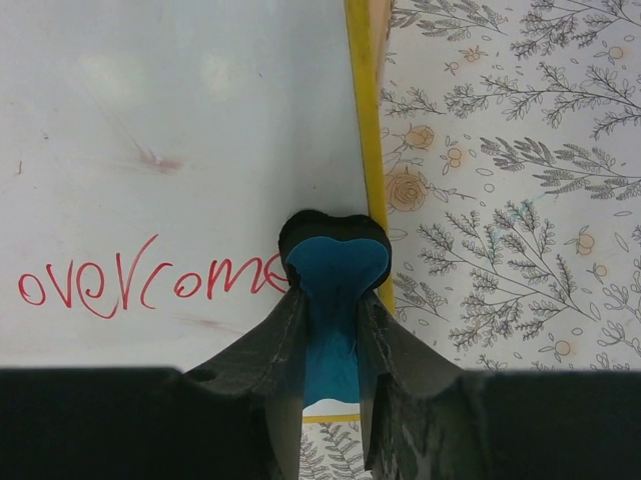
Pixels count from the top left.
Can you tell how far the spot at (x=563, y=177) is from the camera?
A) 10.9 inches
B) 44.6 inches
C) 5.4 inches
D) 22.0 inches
A) 10.9 inches
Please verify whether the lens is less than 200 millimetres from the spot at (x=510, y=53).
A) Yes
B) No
B) No
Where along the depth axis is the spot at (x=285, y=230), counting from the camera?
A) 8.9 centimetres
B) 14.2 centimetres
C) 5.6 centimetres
B) 14.2 centimetres
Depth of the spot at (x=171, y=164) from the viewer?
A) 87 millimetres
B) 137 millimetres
B) 137 millimetres
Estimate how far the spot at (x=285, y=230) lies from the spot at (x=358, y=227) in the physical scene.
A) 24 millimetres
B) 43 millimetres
A) 24 millimetres
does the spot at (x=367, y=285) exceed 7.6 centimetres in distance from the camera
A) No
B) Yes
B) Yes
